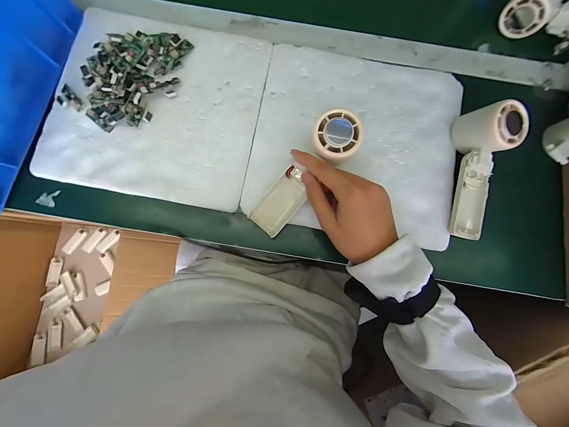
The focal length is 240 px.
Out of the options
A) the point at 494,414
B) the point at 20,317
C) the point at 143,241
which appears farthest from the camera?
the point at 20,317

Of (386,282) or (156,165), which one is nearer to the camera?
(386,282)

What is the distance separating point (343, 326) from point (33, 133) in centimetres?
52.7

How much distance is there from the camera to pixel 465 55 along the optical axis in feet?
1.184

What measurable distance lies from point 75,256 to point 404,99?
3.859ft

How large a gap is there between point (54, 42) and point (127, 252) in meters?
0.541

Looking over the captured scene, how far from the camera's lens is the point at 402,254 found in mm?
248

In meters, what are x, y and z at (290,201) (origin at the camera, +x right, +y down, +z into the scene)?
(0.008, -0.016, 0.308)

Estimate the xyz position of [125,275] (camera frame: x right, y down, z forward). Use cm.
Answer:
(-46.4, 18.1, 70.8)

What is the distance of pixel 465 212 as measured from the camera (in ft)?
1.020

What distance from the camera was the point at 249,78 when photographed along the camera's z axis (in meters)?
0.333

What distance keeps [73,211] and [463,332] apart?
0.486m

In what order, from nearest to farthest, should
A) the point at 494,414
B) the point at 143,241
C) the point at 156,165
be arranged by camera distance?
the point at 494,414 < the point at 156,165 < the point at 143,241

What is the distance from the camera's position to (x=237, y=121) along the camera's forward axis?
32.5cm

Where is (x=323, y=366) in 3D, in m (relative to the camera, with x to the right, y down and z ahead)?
(0.056, 0.218, 0.345)

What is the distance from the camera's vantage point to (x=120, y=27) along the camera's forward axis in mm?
333

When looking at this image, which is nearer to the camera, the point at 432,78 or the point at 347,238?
the point at 347,238

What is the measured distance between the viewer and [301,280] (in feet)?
1.383

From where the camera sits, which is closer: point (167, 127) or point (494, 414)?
point (494, 414)

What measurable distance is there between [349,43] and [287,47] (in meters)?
0.096

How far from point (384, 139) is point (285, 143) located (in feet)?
0.439

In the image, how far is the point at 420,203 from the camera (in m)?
0.314

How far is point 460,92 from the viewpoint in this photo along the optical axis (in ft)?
1.105
